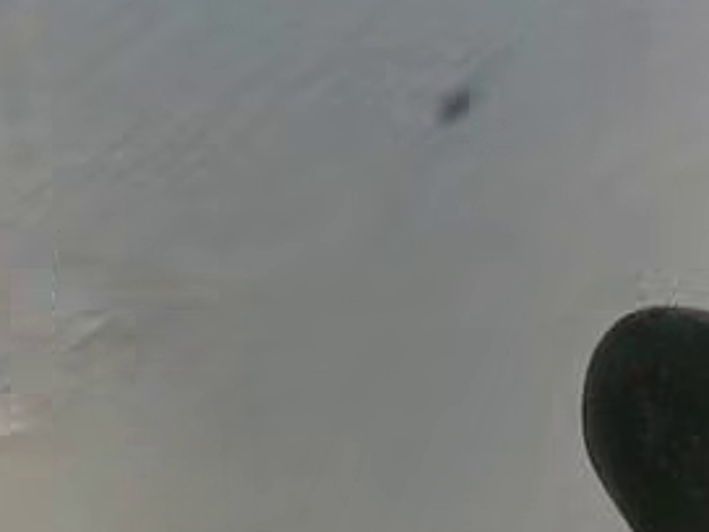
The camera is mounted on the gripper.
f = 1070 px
<question>What distance is the spot at (402, 97) from the camera at? In meters, please.</question>
<answer>0.265</answer>
<question>Next, the distance between the spot at (402, 97) and the spot at (441, 196). In meters, please.</question>
<answer>0.030</answer>
<question>Camera-to-spot at (196, 144) range? In meters, please.</question>
<answer>0.252</answer>
